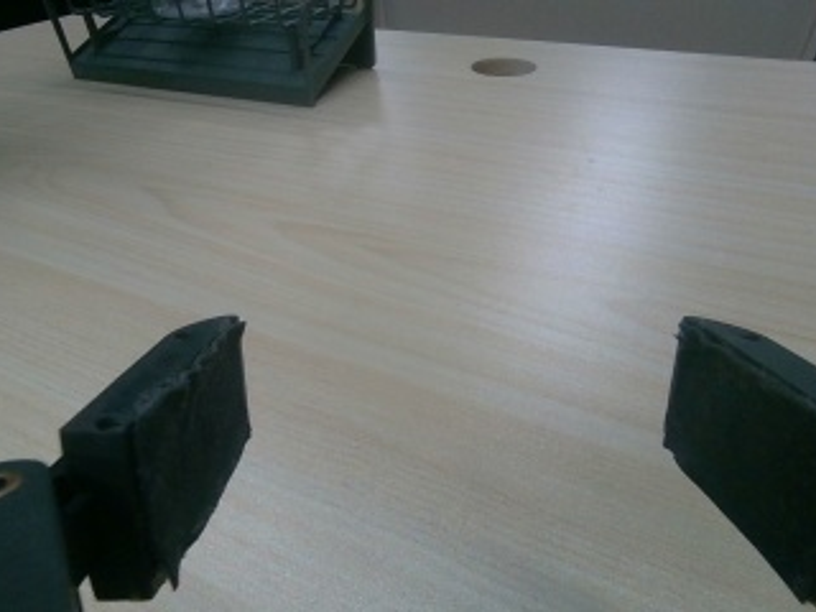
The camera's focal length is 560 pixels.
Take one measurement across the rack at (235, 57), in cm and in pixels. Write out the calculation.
Real size ≈ 25.0 cm
Edge pixels: (65, 53), (373, 53)
Apparent size = 373 − 65 = 308 px
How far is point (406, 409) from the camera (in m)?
0.167
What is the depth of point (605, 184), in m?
0.272
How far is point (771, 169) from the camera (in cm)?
27.8
